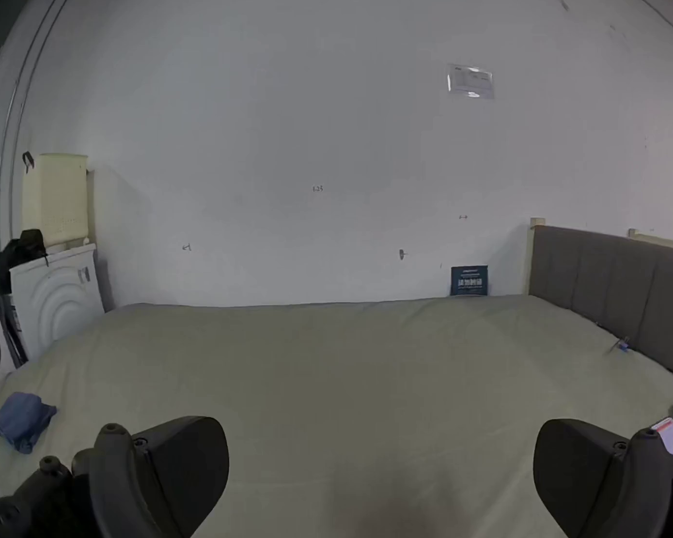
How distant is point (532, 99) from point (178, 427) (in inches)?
61.00

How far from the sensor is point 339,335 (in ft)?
2.589

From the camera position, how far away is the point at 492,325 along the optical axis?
2.368 feet

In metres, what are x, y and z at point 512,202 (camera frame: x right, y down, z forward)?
(0.769, -0.312, 1.033)

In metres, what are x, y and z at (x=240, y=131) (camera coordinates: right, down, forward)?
(-0.434, -0.589, 1.069)

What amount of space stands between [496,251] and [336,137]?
2.778 ft

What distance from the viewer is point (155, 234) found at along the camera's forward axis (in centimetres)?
118.9

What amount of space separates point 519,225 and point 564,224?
0.284 metres

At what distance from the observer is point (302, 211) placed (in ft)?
3.665

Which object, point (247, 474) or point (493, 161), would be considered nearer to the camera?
point (247, 474)

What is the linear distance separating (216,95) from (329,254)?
2.993 ft

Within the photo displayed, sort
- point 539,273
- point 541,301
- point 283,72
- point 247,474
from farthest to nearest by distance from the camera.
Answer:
point 283,72 > point 539,273 > point 541,301 > point 247,474

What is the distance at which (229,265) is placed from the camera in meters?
1.183

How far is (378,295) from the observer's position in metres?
1.156

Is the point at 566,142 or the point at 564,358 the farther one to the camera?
the point at 566,142

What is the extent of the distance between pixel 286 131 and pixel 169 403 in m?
1.028

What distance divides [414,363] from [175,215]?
119.7 centimetres

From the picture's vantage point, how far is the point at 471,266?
1.103 m

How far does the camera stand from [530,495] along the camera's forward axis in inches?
8.28

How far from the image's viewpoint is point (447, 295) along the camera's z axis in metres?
1.134

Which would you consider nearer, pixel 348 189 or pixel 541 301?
pixel 541 301

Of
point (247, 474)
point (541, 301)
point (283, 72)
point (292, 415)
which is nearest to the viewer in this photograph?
point (247, 474)

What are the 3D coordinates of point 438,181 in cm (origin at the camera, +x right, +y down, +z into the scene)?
(41.2, -37.1, 105.1)
